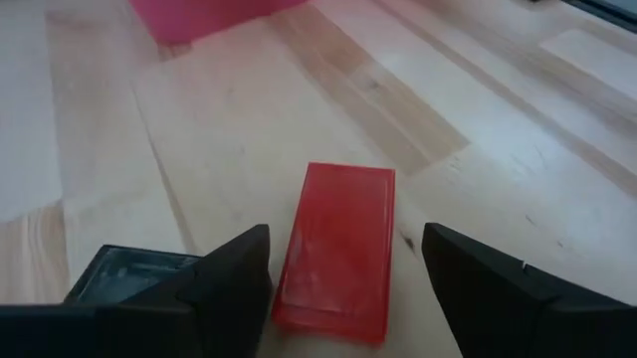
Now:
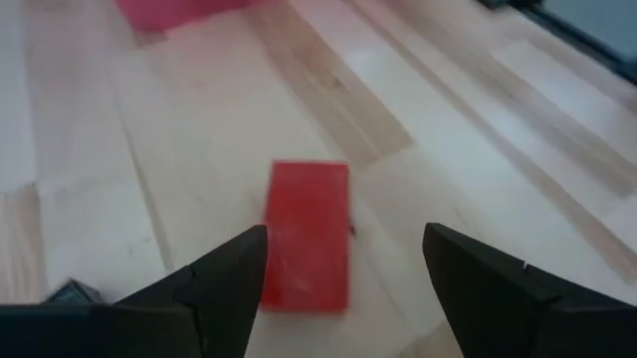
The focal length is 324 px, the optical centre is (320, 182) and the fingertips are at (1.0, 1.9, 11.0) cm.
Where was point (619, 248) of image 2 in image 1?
out of view
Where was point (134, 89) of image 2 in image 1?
[160, 102]
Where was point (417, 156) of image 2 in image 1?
[475, 158]
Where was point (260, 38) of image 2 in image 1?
[288, 44]
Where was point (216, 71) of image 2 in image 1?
[244, 79]
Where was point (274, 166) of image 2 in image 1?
[308, 170]
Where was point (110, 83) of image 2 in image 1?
[136, 97]
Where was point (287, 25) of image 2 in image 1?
[315, 29]
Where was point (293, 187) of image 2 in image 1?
[328, 193]
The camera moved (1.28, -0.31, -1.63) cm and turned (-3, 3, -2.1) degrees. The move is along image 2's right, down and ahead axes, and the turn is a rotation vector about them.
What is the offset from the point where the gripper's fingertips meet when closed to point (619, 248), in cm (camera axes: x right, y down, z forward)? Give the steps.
Same point in image 1: out of view, so can't triangulate
Estimated depth ≈ 13.9 cm
Right of the camera ≈ 13.0 cm
Down from the camera ≈ 2.9 cm
Offset = (right, down, depth) - fingertips = (13.0, 2.9, 13.9) - (1.0, 1.9, 11.0) = (12.0, 1.0, 2.9) cm
If I closed now, would that point be between the fingertips? no
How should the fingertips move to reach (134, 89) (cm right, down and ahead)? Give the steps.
Same point in image 1: (160, 102)
Lens distortion: small
Without the rotation = (160, 102) rotated by (3, -3, 2.1) degrees = (139, 75)
Shift in y = 75 - 89 = -14 px
Pixels from centre = 75 - 182 = -107 px
Depth = (focal length × move down - pixels from centre × move ahead) / shift = (324 × (-0.31) - (-107) × (-1.63)) / (-14) = (-100.44 - 174.41) / (-14) = -274.85 / (-14) = 19.6 cm
Right of the camera ≈ -11.4 cm
Down from the camera ≈ -5.7 cm
Offset = (right, down, depth) - fingertips = (-11.4, -5.7, 19.6) - (1.0, 1.9, 11.0) = (-12.4, -7.6, 8.6) cm
If I closed now, would that point be between the fingertips? no
